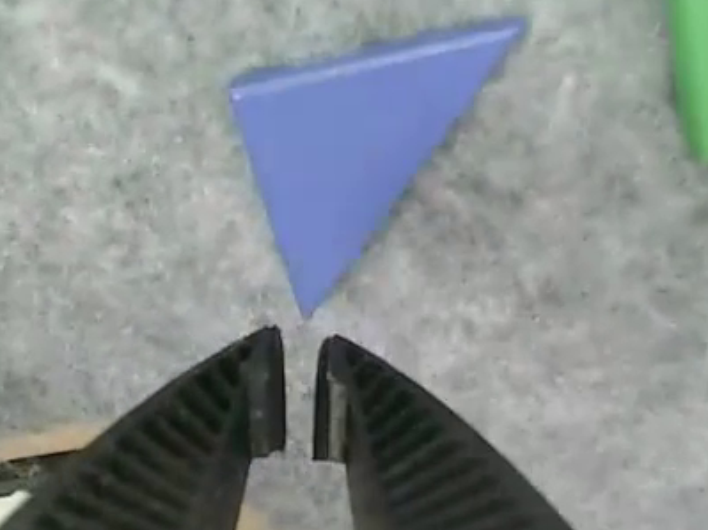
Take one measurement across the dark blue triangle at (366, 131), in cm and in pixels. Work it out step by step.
True span ≈ 2.9 cm
Opposite edges: (277, 65), (418, 170)
Apparent span = sqrt((418 - 277)^2 + (170 - 65)^2) = 176 px
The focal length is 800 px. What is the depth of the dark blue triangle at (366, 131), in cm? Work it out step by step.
Depth = focal length * true span / apparent span = 800 * 2.9 / 176 = 13.2 cm
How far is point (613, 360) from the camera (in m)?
0.164
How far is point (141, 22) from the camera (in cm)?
13.2
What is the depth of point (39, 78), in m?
0.138
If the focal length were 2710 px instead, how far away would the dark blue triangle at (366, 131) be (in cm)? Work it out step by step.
Depth = focal length * true span / apparent span = 2710 * 2.9 / 176 = 44.7 cm
